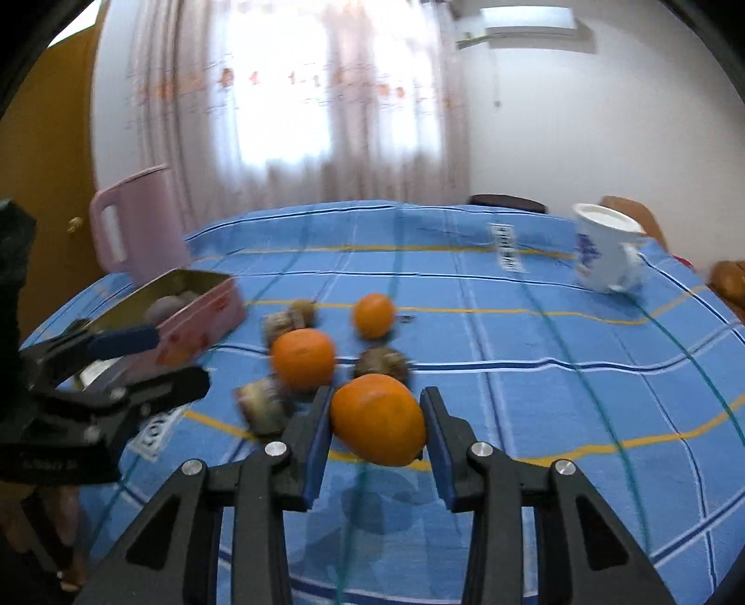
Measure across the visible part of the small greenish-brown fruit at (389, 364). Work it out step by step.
Physical size ≈ 3.3 cm
Endpoints: (357, 360), (408, 367)
Size in the image = √((408 - 357)² + (367 - 360)²) = 51 px
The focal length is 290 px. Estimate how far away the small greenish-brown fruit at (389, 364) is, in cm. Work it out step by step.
Distance from the camera = focal length × physical size / size in the image = 290 × 3.3 / 51 = 18.8 cm
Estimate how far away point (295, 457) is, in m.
0.073
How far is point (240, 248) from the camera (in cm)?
46.3
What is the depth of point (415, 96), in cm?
153.2
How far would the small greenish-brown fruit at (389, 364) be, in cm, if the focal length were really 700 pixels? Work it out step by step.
Distance from the camera = focal length × physical size / size in the image = 700 × 3.3 / 51 = 45.3 cm
